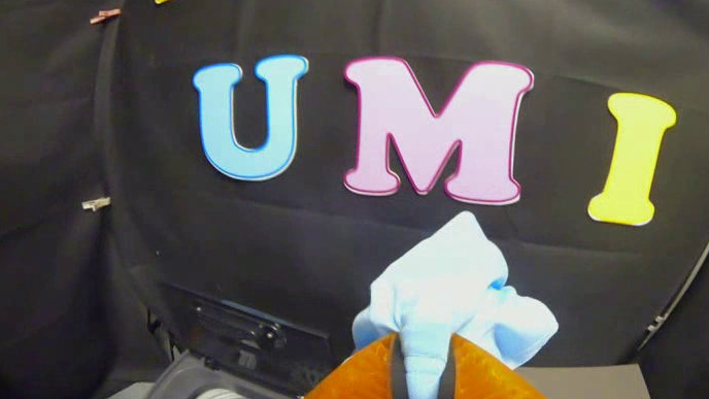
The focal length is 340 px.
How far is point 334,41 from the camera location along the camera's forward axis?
61.4cm

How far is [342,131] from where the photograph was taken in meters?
0.668

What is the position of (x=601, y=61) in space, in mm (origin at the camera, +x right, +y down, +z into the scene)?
(435, -298, 446)

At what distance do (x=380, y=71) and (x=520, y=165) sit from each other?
0.337 meters

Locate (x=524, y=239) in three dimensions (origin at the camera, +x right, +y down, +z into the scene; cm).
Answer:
(33.2, 9.4, 60.4)

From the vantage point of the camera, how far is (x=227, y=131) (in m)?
0.761

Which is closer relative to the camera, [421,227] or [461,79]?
[461,79]

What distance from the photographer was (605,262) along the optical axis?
551 mm

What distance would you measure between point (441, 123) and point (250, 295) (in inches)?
29.20

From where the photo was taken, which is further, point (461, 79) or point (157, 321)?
point (157, 321)

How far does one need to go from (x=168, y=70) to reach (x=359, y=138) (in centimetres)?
62.0

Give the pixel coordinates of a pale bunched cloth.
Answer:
(447, 294)

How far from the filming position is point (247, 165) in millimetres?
770

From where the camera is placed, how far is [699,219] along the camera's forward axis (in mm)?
437

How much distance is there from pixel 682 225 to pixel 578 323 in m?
0.361

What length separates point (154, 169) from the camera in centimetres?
89.6

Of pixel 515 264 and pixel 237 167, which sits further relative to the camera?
pixel 237 167

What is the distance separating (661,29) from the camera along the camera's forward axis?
1.193ft
